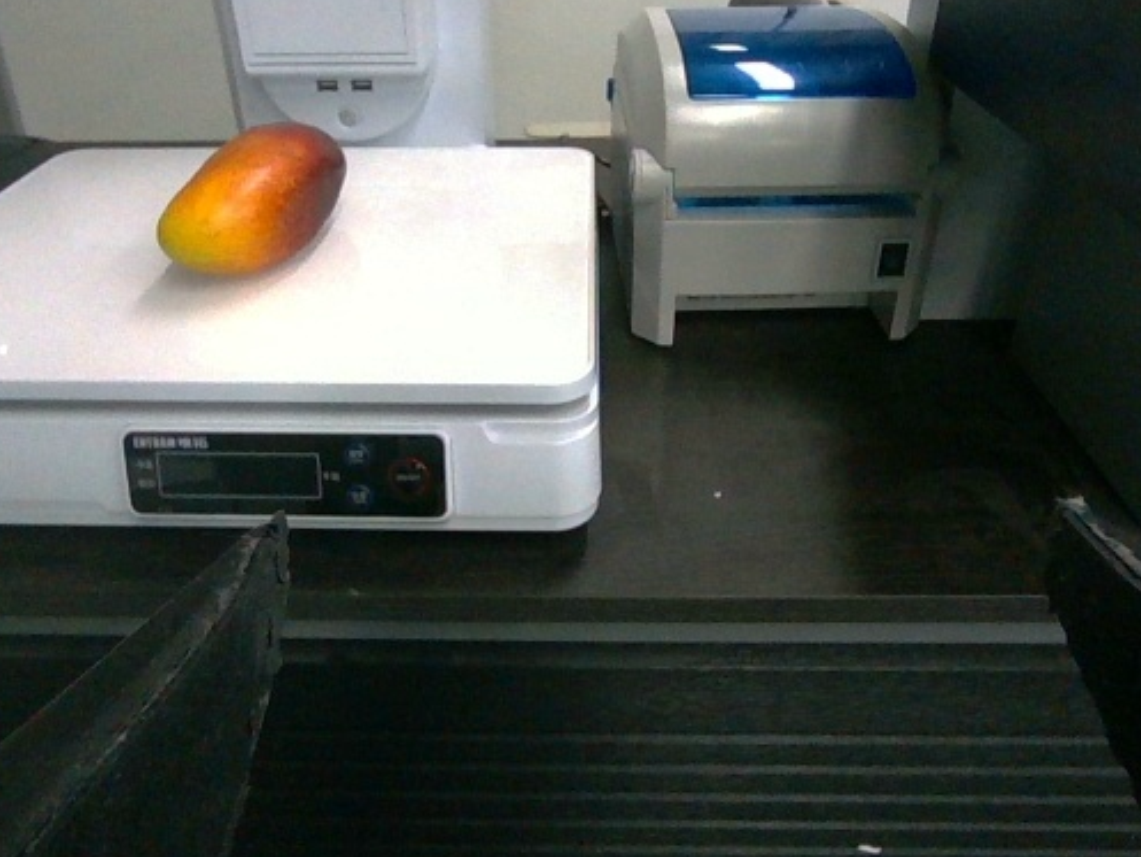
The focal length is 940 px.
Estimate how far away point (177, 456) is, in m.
0.372
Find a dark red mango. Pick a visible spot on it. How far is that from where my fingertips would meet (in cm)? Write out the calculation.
Where the fingertips would meet: at (659, 549), depth ~ 10.1 cm
Dark red mango: at (253, 198), depth ~ 42.0 cm
Forward = object depth - fingertip depth = 42.0 - 10.1 = 31.9 cm
Right of the fingertips ~ -15.5 cm
Down from the fingertips ~ -8.6 cm
Distance = sqrt(forward**2 + right**2 + down**2) = sqrt(31.9**2 + (-15.5)**2 + (-8.6)**2) = 36.5 cm
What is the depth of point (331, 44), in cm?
60.7
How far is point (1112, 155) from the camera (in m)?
0.327
